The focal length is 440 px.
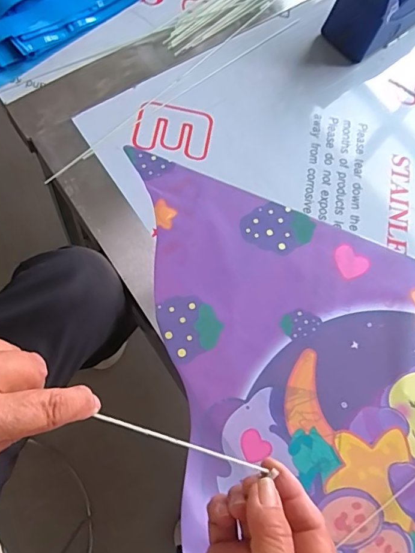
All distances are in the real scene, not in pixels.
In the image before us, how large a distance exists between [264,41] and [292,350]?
419 millimetres

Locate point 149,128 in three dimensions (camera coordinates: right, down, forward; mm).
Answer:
(-74, -180, 548)

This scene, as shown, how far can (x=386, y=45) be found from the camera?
2.106ft

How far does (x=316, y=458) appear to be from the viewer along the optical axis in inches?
17.64

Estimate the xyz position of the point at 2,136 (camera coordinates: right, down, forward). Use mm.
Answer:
(-464, -311, 955)

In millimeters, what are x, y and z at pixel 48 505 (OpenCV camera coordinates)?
(-314, 452, 813)

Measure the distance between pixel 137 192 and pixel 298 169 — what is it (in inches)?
7.71

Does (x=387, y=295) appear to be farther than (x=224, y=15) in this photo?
No

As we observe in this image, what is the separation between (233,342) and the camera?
47.2cm

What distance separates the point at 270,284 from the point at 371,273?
0.117m

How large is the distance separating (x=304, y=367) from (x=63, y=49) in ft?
1.613

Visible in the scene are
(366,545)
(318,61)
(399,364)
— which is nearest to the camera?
(366,545)

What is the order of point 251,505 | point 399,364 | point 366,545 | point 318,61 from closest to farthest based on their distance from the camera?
point 251,505 → point 366,545 → point 399,364 → point 318,61

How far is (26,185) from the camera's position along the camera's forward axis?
3.330ft

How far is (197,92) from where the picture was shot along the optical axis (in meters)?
0.574

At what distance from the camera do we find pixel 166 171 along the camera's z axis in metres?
0.533

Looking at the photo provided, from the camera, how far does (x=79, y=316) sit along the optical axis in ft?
1.393

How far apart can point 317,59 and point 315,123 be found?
4.00 inches

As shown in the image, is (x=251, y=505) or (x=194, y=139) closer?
(x=251, y=505)

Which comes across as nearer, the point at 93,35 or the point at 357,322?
the point at 357,322

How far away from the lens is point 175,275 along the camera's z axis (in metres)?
0.487

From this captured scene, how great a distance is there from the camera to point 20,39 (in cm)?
54.3

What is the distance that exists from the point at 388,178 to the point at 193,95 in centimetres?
25.9
